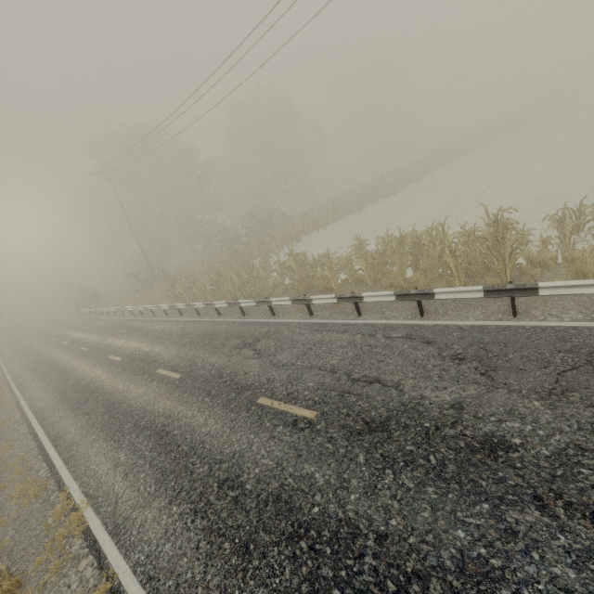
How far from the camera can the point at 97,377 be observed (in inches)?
512

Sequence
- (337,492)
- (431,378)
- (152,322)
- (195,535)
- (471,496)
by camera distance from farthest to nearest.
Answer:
(152,322), (431,378), (195,535), (337,492), (471,496)

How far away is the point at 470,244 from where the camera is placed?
939cm

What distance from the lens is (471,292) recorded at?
22.7 ft

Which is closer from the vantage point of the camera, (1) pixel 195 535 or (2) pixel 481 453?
(2) pixel 481 453

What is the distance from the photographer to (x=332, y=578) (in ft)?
11.9

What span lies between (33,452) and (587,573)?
13546mm

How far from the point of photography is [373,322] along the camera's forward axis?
28.3ft

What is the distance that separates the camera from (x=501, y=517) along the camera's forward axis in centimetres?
349

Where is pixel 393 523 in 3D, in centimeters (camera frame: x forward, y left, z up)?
(386, -125, -295)

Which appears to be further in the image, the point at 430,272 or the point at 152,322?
the point at 152,322

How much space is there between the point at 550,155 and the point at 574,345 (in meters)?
23.1

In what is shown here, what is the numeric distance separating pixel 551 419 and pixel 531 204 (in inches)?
573

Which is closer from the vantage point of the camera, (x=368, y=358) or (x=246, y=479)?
(x=246, y=479)

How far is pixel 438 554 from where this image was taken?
3.42 meters

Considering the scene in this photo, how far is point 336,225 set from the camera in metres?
26.5

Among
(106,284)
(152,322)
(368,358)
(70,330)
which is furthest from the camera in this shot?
(106,284)

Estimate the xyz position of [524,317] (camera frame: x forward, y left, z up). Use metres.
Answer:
(6.65, -5.10, -0.47)

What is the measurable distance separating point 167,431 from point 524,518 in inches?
286

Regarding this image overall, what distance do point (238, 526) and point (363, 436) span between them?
2.43 metres
